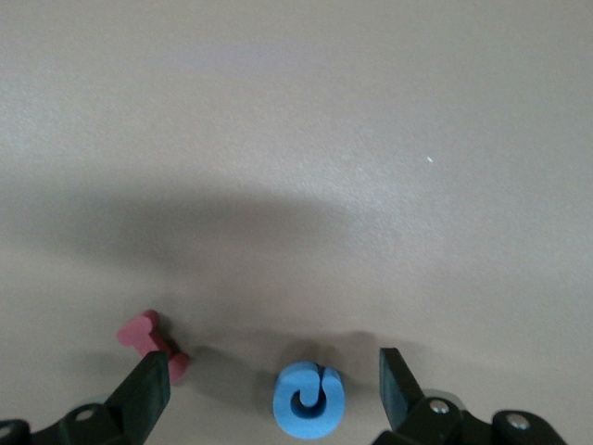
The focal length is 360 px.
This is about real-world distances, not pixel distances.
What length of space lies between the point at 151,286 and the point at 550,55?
0.651 ft

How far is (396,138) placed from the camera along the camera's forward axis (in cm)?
15.4

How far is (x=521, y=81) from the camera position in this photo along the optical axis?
0.503 ft

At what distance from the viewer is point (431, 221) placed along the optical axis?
0.156 metres

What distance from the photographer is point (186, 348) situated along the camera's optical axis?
156 mm

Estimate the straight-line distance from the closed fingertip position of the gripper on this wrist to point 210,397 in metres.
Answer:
0.033

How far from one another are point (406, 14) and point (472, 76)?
38 mm

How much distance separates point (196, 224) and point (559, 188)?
0.159 metres

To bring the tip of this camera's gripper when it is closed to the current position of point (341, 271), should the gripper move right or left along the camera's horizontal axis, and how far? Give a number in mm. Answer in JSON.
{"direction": "right", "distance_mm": 29}

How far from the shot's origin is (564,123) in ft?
0.510

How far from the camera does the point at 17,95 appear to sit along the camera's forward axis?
145mm

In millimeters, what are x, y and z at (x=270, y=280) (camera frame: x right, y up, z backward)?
(-12, -24, -156)

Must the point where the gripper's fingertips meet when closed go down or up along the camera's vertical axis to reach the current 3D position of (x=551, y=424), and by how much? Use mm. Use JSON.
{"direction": "down", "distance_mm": 33}

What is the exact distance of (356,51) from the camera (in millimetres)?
150

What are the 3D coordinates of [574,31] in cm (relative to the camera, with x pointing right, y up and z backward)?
(11.8, 8.3, -15.3)

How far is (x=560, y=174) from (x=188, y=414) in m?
0.196

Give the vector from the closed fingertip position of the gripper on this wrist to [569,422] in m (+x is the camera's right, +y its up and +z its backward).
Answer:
(0.136, -0.032, -0.001)

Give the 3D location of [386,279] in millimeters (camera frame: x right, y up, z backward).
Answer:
(39, -24, -157)

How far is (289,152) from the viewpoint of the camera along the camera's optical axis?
153 millimetres

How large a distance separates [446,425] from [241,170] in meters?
0.115

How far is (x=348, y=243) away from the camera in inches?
6.13

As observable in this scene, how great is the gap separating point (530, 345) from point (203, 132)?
17.4cm
